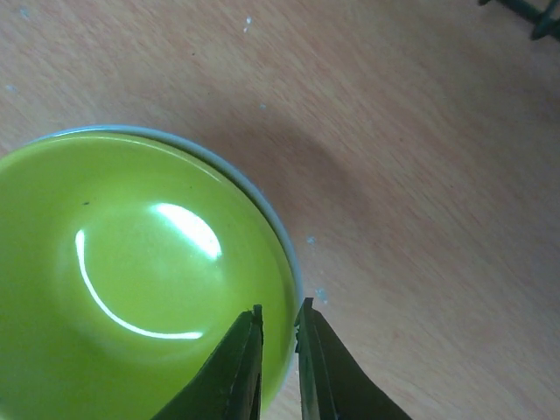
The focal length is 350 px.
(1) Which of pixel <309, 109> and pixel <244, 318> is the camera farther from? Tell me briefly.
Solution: Pixel <309, 109>.
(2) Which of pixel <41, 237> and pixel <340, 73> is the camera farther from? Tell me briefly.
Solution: Pixel <340, 73>.
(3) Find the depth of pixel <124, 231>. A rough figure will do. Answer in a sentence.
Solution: That's 6 in.
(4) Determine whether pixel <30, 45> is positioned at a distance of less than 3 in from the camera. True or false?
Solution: false
